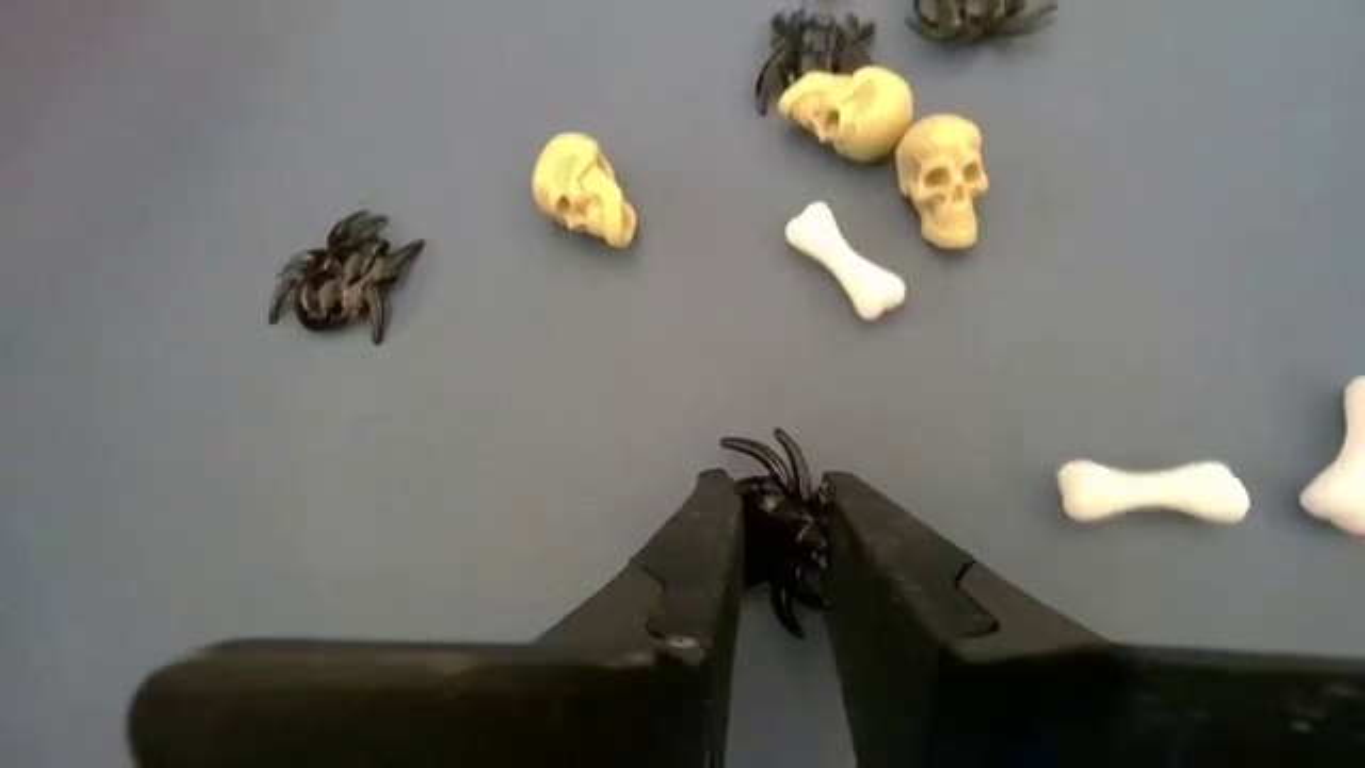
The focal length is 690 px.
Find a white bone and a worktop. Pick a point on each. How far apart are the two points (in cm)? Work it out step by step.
White bone: pixel (845, 259), depth: about 12.4 cm
Worktop: pixel (320, 491), depth: about 12.2 cm
Offset across the image: about 10.3 cm
Depth offset = 12.4 - 12.2 = 0.2 cm
Distance = sqrt(offset across the image^2 + depth offset^2) = sqrt(10.3^2 + 0.2^2) = 10.3 cm
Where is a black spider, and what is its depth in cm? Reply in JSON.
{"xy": [779, 532], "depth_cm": 10.7}
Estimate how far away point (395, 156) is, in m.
0.148
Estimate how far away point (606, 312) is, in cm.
13.0
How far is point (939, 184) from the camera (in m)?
0.122
